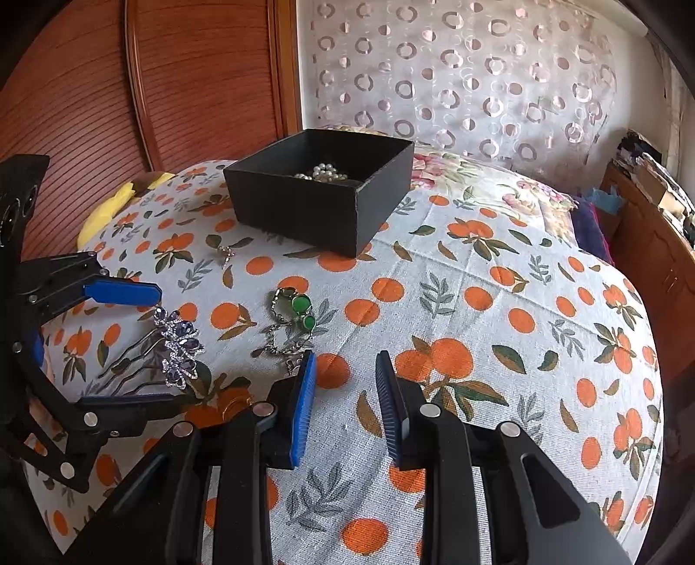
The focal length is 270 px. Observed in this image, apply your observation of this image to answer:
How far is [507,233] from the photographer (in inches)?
8.42

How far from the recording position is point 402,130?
1741mm

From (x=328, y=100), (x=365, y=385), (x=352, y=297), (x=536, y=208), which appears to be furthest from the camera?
(x=328, y=100)

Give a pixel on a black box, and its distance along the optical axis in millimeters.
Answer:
[321, 195], 164 millimeters

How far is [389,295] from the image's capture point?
0.555ft

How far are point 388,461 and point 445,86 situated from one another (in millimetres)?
2062

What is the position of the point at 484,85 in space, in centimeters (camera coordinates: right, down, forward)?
(93.3, -139.3, 120.6)

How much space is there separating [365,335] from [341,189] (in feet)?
0.288

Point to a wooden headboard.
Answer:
(130, 87)

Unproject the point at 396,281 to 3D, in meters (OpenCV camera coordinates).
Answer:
(0.034, -0.008, 0.177)

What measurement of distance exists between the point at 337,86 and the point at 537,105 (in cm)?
150.6

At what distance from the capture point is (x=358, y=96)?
166.4 centimetres

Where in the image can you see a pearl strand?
[324, 172]

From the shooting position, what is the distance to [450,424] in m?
0.069

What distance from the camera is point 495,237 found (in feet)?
0.693

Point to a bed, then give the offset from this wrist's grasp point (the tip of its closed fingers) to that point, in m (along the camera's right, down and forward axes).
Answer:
[521, 304], offset (0.122, -0.029, 0.031)

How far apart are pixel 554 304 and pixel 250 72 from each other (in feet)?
4.286

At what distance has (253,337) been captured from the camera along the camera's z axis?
0.151 meters

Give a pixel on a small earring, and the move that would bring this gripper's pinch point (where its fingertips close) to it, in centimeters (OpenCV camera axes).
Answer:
(225, 253), offset (-9.9, -6.9, 7.1)

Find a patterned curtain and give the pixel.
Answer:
(455, 78)

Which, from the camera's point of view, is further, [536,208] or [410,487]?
[536,208]

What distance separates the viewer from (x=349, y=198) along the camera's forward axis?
0.156m

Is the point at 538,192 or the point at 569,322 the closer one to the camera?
the point at 569,322
